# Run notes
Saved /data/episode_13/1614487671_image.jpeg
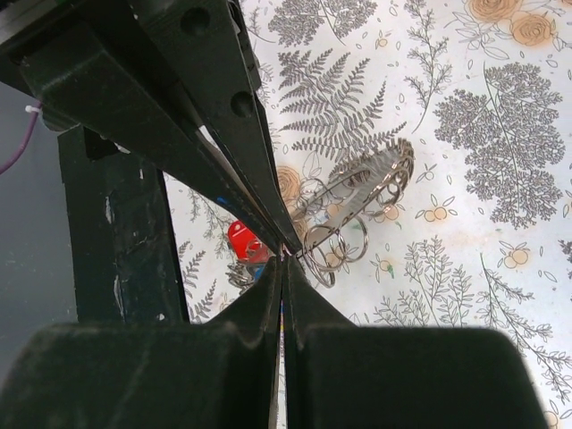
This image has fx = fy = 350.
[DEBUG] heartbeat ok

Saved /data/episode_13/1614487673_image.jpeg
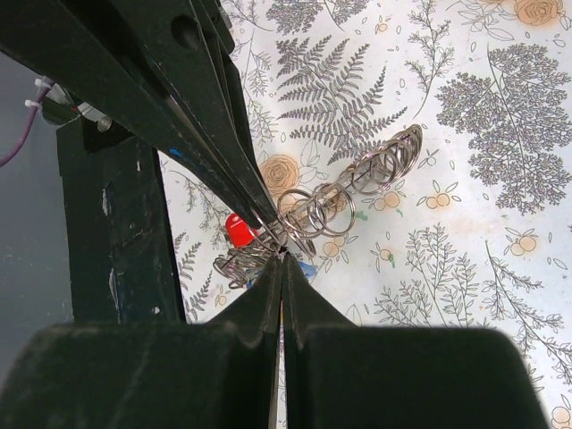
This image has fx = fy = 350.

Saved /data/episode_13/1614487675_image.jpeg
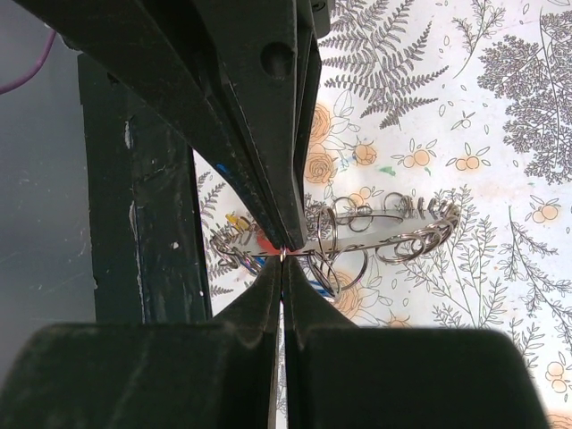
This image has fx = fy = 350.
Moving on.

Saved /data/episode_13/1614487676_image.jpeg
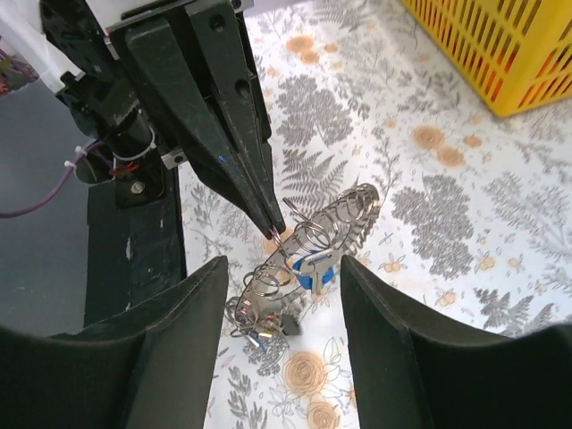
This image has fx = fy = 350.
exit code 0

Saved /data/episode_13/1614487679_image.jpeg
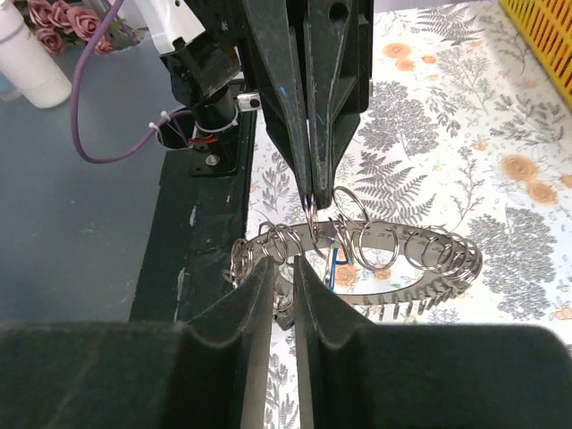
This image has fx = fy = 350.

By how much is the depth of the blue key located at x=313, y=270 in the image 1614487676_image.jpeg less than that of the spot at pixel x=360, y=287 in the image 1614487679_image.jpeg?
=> 166 mm
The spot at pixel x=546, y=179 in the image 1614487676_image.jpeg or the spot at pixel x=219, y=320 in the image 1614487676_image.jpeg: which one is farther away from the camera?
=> the spot at pixel x=546, y=179 in the image 1614487676_image.jpeg
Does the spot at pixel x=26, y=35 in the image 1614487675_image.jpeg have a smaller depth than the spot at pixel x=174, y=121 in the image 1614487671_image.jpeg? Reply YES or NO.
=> NO
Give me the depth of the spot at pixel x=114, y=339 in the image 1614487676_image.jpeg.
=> 62 mm
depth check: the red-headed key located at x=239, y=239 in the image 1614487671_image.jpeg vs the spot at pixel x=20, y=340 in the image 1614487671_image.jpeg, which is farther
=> the spot at pixel x=20, y=340 in the image 1614487671_image.jpeg
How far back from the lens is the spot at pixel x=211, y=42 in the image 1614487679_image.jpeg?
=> 404 mm
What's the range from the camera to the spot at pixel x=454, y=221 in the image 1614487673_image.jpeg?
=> 253 mm
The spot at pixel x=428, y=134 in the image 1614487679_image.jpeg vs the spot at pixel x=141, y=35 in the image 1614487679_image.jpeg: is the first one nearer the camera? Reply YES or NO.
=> YES
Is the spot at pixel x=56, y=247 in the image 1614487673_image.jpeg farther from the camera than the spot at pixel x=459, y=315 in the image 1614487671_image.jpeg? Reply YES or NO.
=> YES
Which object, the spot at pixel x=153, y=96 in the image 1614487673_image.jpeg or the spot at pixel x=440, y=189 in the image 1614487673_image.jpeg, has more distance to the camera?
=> the spot at pixel x=440, y=189 in the image 1614487673_image.jpeg
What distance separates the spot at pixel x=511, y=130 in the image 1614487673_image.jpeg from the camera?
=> 254 mm
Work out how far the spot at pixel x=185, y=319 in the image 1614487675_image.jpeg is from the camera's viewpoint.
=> 313 mm
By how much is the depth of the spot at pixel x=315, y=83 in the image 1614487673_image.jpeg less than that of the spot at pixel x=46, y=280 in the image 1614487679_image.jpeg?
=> 120 mm
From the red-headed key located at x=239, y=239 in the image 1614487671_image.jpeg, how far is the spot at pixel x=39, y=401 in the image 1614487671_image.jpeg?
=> 284 mm
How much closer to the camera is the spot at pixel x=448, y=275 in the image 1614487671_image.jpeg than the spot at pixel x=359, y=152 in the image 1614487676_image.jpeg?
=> 201 mm
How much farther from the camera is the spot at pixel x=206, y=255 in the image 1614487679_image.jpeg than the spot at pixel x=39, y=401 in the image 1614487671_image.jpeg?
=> 392 mm
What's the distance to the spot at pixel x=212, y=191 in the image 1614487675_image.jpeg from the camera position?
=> 322 mm
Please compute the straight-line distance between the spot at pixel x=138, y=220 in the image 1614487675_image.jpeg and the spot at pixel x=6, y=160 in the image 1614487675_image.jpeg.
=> 210 mm
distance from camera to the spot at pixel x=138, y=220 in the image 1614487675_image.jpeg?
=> 341 mm
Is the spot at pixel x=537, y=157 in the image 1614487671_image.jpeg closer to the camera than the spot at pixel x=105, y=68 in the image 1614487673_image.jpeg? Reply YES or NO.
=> NO
